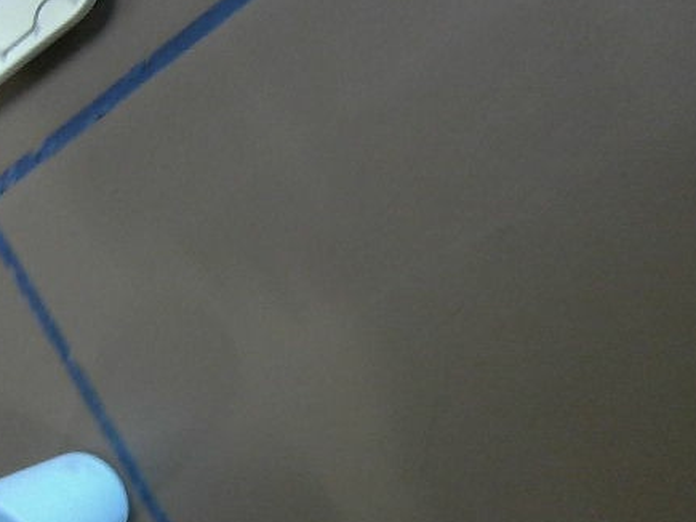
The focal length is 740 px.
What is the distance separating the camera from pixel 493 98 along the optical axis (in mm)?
332

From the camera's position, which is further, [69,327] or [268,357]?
[69,327]

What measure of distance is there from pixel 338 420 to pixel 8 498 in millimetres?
160

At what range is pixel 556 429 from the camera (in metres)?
0.34

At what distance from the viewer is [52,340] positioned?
407mm

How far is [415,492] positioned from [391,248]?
120 mm

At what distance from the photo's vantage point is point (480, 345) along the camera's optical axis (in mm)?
348

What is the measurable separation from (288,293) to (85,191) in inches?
4.92

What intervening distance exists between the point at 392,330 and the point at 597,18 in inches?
6.51

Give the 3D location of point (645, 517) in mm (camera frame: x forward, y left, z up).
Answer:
(339, -133, -115)

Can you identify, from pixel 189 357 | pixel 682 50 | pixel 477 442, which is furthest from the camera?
pixel 189 357

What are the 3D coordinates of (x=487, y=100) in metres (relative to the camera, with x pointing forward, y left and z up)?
(0.333, -0.062, 0.072)

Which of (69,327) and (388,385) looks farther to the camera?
(69,327)

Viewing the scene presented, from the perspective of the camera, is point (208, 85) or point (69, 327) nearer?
point (208, 85)

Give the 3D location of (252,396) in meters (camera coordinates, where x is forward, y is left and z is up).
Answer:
(0.380, 0.050, -0.070)

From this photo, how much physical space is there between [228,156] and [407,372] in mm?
138

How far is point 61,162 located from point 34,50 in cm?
5.9

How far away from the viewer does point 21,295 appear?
408 mm

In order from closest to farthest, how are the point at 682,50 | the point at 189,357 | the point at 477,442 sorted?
the point at 682,50
the point at 477,442
the point at 189,357

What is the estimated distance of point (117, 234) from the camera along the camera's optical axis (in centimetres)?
38.8

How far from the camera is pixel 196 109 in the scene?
368mm

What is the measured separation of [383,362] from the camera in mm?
361

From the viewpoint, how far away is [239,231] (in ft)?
1.22
